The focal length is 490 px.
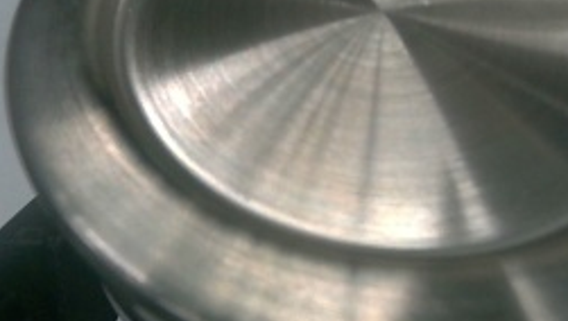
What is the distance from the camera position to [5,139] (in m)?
0.223

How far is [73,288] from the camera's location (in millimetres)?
79

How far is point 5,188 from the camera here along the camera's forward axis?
20.8 centimetres

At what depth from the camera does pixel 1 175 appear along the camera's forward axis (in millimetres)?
212

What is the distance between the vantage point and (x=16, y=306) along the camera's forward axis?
2.97 inches
